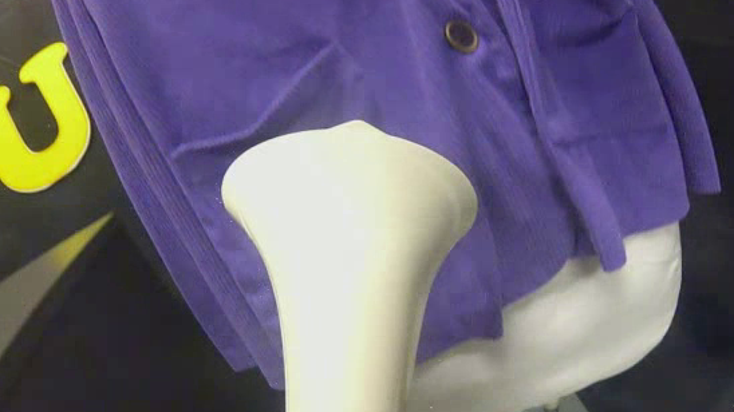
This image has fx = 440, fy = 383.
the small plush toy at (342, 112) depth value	not in view
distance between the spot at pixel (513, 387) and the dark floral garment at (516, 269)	not in frame
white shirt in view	0
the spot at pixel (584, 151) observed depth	23.0 cm
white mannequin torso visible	1
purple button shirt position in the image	(322, 46)
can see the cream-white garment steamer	1
